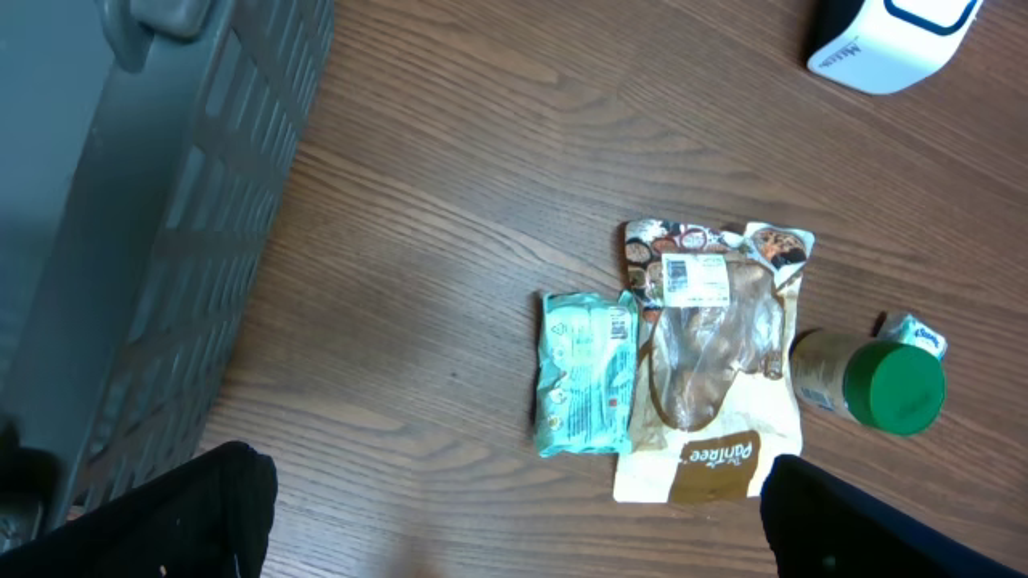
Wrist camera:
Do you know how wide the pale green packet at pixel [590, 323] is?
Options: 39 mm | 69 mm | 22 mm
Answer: 69 mm
